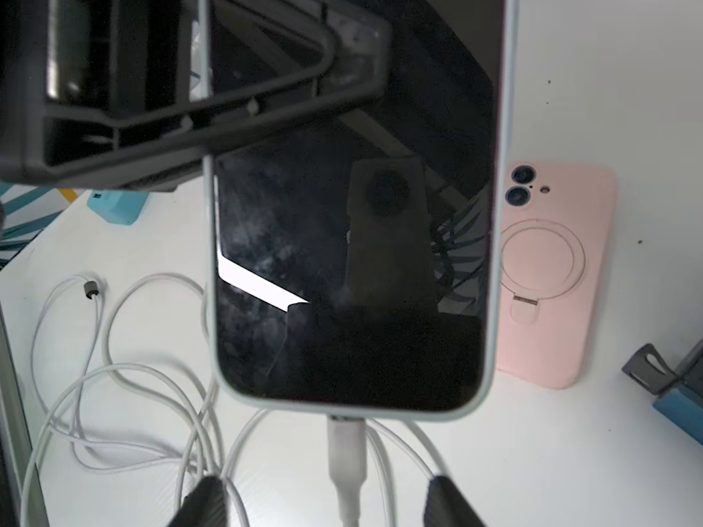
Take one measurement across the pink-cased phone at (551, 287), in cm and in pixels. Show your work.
Real span ≈ 15.6 cm
Edge pixels: (543, 386), (563, 162)
Span in pixels = √((563 - 543)² + (386 - 162)²) = 225 px
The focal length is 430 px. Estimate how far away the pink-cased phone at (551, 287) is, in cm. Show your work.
Distance = focal length · real span / span in pixels = 430 · 15.6 / 225 = 29.8 cm
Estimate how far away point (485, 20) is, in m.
0.087
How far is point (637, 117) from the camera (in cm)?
32.1
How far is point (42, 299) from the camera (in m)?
0.487
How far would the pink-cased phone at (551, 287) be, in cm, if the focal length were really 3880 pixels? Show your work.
Distance = focal length · real span / span in pixels = 3880 · 15.6 / 225 = 269.0 cm
